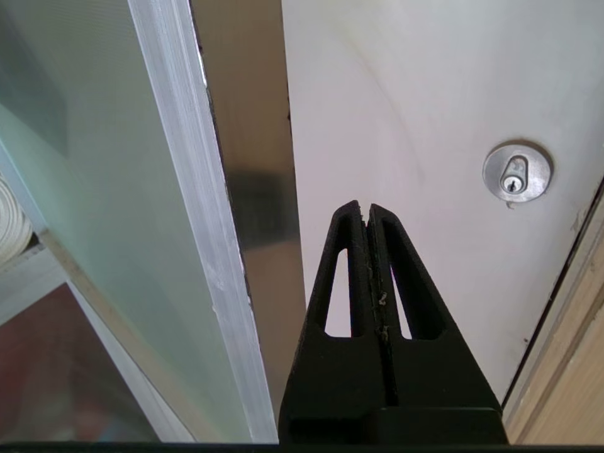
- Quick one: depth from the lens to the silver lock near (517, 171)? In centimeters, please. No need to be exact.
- 28 centimeters
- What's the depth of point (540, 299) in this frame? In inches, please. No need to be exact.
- 13 inches
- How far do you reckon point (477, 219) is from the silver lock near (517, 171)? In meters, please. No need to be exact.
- 0.06 meters
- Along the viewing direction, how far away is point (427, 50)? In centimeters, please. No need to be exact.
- 28 centimeters
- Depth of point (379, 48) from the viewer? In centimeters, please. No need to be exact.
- 31 centimeters
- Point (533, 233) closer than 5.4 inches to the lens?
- no
